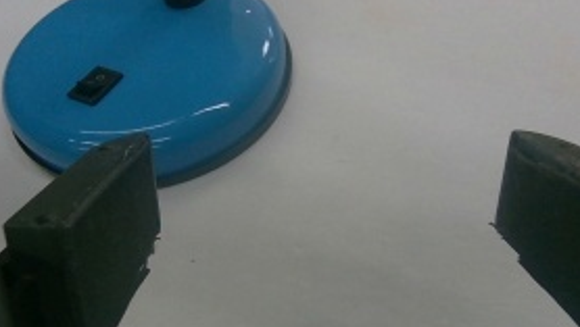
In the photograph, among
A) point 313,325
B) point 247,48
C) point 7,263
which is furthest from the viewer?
point 247,48

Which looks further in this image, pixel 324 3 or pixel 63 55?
pixel 324 3

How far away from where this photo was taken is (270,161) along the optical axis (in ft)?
0.665

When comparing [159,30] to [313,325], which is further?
[159,30]

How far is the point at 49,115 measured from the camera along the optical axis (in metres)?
0.195

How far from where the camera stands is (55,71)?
0.210m

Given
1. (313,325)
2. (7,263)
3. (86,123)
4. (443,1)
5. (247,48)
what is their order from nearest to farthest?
(7,263)
(313,325)
(86,123)
(247,48)
(443,1)

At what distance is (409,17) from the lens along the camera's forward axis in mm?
260

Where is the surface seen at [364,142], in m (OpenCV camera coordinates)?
(0.034, -0.010, 0.206)

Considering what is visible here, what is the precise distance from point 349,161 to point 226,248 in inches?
2.58

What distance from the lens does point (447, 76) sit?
0.229 m

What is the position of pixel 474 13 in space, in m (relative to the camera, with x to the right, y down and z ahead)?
(0.107, -0.087, 0.259)

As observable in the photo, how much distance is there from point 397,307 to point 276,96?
10.9cm

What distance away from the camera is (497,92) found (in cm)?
22.0

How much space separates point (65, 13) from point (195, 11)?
69 millimetres

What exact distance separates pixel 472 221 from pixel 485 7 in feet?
0.484

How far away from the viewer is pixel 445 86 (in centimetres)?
22.5

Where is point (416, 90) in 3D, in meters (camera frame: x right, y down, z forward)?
(0.063, -0.036, 0.224)

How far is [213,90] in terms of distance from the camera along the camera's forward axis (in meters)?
0.199

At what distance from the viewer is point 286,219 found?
0.184m

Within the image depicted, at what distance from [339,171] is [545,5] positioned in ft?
0.562

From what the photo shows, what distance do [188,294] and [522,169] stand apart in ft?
0.407

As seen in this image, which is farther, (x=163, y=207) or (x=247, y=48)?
(x=247, y=48)
